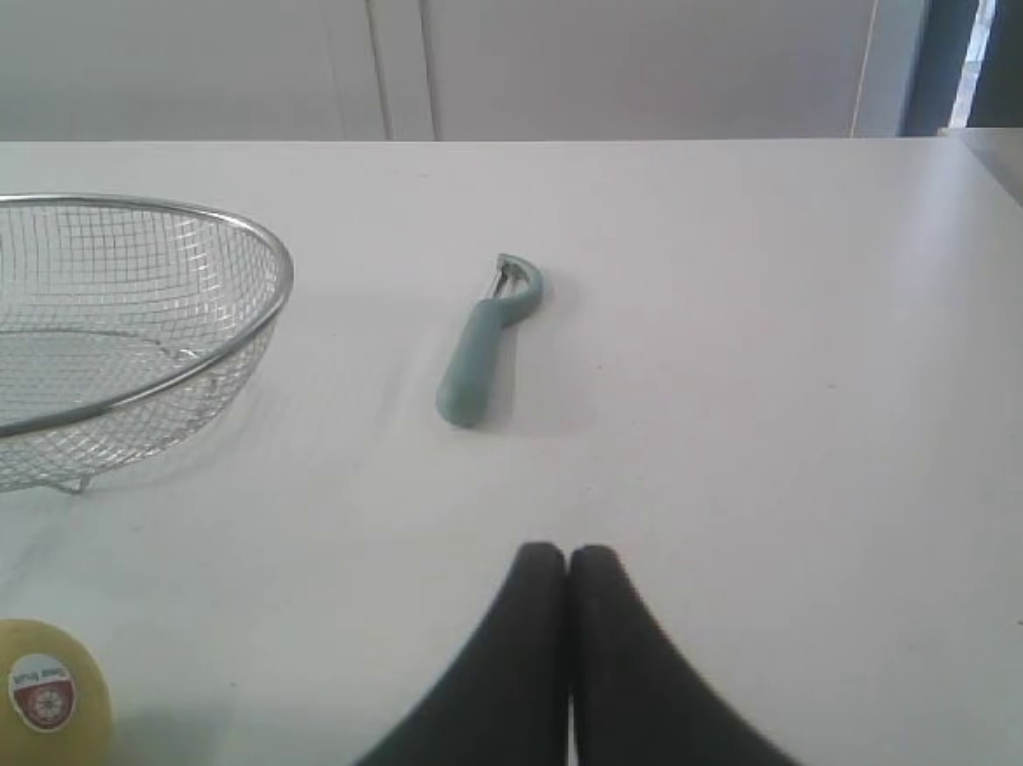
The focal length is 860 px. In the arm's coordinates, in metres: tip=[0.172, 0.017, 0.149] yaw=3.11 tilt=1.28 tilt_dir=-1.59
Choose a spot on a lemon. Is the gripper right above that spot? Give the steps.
Lemon: at (44, 724)
Where the gripper would land: below the image
Gap right in the image: about -0.143 m
Gap up in the image: about 0.059 m
Image right, in the arm's axes = (cos(yaw), sin(yaw)) = (cos(3.11), sin(3.11)) = (-1.000, 0.032)
Image up, in the arm's axes = (-sin(yaw), cos(yaw)) = (-0.032, -1.000)
Move = gap right * image right + gap up * image up = -0.143 * (-1.000, 0.032) + 0.059 * (-0.032, -1.000) = (0.141, -0.064) m
Target = tip + move = (0.172, 0.017) + (0.141, -0.064) = (0.313, -0.047) m
Distance to move = sqrt(0.141^2 + (-0.064)^2) = 0.155 m
Lined up (within 0.02 m)? 0.155 >= 0.02, so no
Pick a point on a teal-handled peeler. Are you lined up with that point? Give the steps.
Teal-handled peeler: at (476, 359)
Where the gripper would land: below the image
Gap right in the image: about -0.043 m
Gap up in the image: about 0.278 m
Image right, in the arm's axes = (cos(yaw), sin(yaw)) = (cos(3.11), sin(3.11)) = (-1.000, 0.032)
Image up, in the arm's axes = (-sin(yaw), cos(yaw)) = (-0.032, -1.000)
Move = gap right * image right + gap up * image up = -0.043 * (-1.000, 0.032) + 0.278 * (-0.032, -1.000) = (0.034, -0.279) m
Target = tip + move = (0.172, 0.017) + (0.034, -0.279) = (0.206, -0.262) m
Distance to move = sqrt(0.034^2 + (-0.279)^2) = 0.281 m
Lined up (within 0.02 m)? 0.281 >= 0.02, so no
